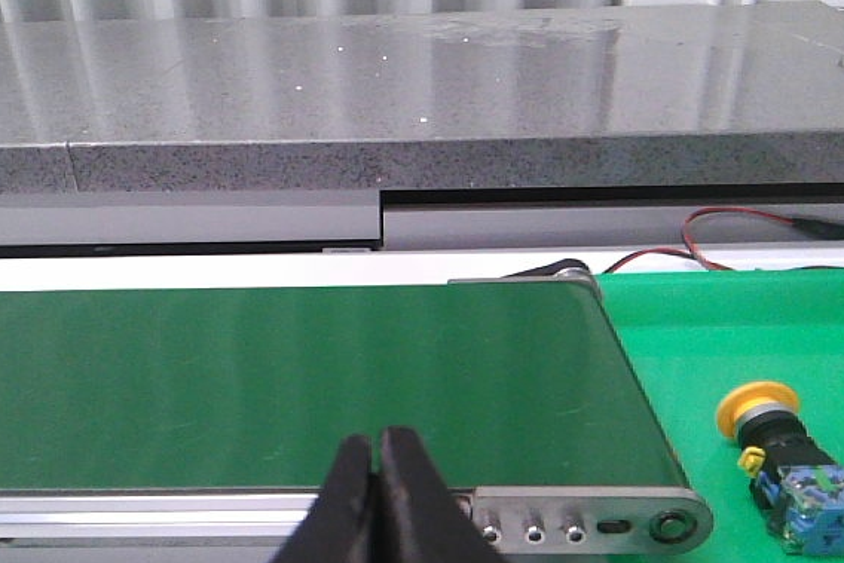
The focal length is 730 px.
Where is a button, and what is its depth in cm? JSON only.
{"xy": [779, 464], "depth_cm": 31.8}
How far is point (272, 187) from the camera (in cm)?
54.3
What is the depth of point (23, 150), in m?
0.53
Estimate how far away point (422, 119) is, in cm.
56.4
